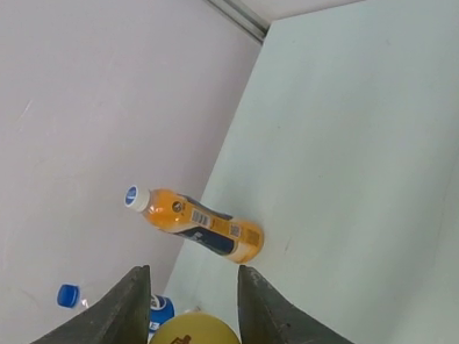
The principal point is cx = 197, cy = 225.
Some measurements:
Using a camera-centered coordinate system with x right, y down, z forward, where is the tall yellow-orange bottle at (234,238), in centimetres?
5.3, 1.9, 64.6

